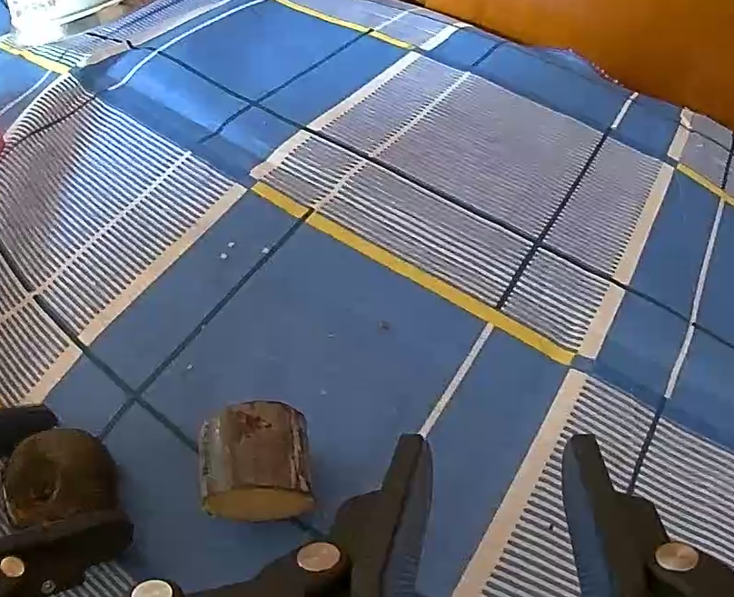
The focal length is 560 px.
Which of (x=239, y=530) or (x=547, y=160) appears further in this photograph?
(x=547, y=160)

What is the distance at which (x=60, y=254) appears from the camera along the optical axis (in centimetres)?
23.5

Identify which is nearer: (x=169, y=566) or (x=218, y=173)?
(x=169, y=566)

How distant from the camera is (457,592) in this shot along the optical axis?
0.159 m

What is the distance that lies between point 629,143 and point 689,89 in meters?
0.098

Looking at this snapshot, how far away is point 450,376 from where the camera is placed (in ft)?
0.676

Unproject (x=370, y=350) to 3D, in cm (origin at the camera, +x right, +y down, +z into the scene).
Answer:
(0.1, 2.0, 21.3)

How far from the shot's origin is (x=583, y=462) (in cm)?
9.9

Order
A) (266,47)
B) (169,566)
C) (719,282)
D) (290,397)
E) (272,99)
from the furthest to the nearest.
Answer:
(266,47)
(272,99)
(719,282)
(290,397)
(169,566)

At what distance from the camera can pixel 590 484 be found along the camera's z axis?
91 mm

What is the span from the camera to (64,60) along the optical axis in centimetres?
32.7

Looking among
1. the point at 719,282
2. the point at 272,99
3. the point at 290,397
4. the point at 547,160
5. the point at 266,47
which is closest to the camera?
the point at 290,397

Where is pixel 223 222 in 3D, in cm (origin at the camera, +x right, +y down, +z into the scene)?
(-6.7, -3.4, 24.8)

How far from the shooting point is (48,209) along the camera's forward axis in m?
0.249

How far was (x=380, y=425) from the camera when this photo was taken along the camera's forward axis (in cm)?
19.5

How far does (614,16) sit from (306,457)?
0.346 meters

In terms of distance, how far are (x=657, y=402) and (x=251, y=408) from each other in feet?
0.503

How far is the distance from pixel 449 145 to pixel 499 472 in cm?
17.2

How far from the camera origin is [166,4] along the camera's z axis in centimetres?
38.6

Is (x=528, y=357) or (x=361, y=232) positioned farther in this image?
(x=361, y=232)

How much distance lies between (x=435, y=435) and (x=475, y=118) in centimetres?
18.7

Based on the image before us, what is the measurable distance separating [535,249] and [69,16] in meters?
0.389

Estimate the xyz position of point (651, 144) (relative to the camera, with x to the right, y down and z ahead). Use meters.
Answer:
(0.165, -0.094, 0.291)
